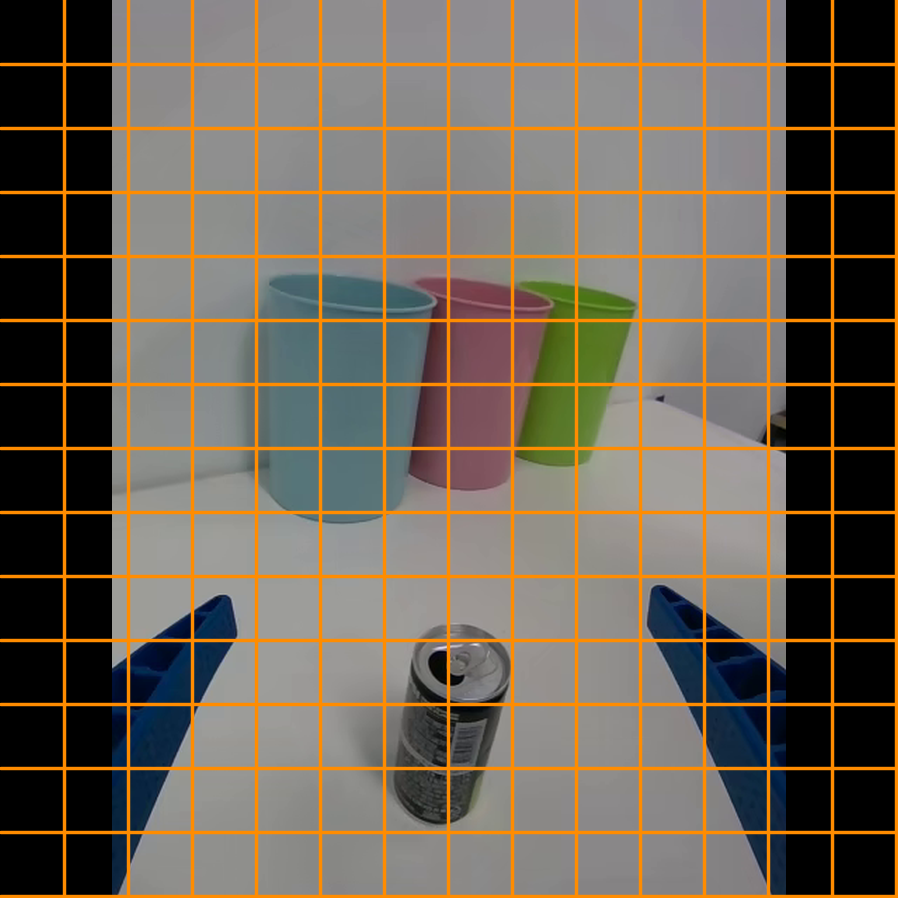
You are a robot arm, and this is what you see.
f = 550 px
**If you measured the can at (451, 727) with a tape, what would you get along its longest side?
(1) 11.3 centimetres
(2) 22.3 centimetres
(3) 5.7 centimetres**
1

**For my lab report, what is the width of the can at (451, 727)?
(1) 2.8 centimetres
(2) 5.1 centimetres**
2

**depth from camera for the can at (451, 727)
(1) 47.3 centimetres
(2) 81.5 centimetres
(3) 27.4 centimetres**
3

